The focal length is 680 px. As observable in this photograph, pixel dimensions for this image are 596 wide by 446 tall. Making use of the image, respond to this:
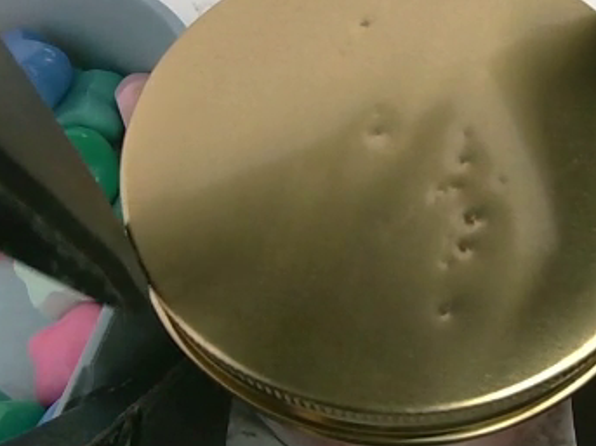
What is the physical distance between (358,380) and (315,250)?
0.019 metres

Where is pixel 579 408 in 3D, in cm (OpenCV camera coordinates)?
(5.7, 3.8, 13.1)

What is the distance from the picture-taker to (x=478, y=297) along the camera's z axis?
0.286ft

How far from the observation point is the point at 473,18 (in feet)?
0.359

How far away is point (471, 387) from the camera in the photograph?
0.268ft

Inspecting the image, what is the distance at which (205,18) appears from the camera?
0.116 metres

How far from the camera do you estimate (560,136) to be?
9.7 cm

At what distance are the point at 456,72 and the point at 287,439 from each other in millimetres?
84

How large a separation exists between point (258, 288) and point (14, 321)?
97 mm

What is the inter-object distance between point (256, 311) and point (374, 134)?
0.031 meters

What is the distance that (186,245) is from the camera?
0.316 feet

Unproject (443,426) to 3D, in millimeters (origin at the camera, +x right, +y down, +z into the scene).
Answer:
(19, 26, 85)

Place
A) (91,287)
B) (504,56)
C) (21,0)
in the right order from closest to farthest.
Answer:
(91,287) < (504,56) < (21,0)

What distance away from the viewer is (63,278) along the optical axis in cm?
8.0

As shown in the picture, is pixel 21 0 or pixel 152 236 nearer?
pixel 152 236

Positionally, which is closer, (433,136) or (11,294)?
(433,136)

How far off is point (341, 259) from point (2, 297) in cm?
10.8

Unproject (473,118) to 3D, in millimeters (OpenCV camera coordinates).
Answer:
(26, -16, 100)

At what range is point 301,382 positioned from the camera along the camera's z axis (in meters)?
0.085

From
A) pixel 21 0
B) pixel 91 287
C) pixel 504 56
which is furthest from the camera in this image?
pixel 21 0

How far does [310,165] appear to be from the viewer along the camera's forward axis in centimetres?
10.0

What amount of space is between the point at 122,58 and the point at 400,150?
0.100 m

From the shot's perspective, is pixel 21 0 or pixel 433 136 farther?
pixel 21 0
